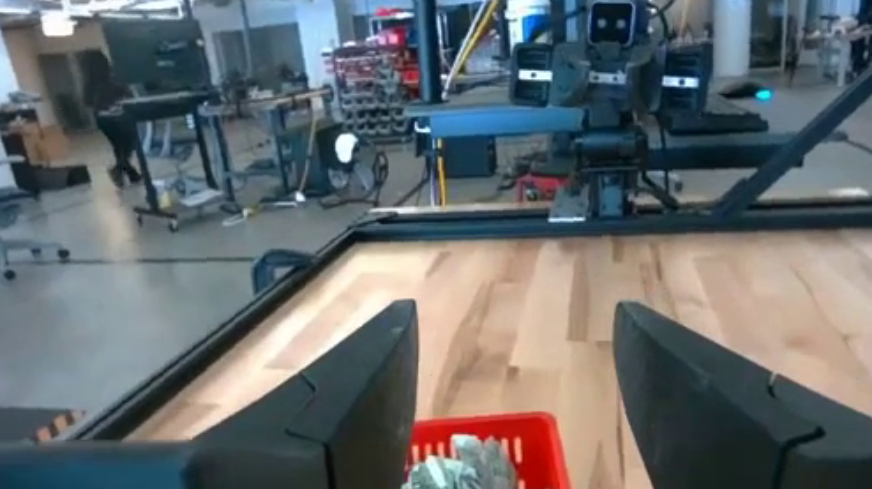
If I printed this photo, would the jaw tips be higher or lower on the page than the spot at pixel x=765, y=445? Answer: higher
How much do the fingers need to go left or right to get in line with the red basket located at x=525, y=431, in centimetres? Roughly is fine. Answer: 2 cm right
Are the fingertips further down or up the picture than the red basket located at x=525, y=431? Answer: up
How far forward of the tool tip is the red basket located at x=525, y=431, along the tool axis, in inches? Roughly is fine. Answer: ~5 in
